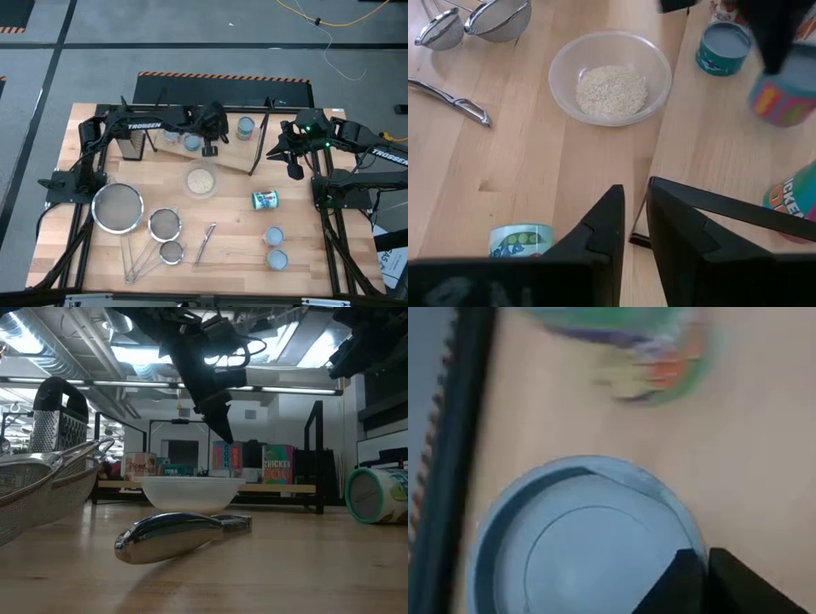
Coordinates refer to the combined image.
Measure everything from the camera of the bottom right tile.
Which of the can seen at [572, 567] and point [480, 368] is the camera farther from?
point [480, 368]

Which of point [492, 460] and point [701, 426] is the camera farther from?
point [492, 460]

Which of point [574, 542] and point [764, 546] is the camera farther from?
point [764, 546]

What depth does the camera see point [812, 388] at in centimeters? No need to be exact.
18

How far does the camera sit from point [764, 345] in centimeters? No need to be exact.
20

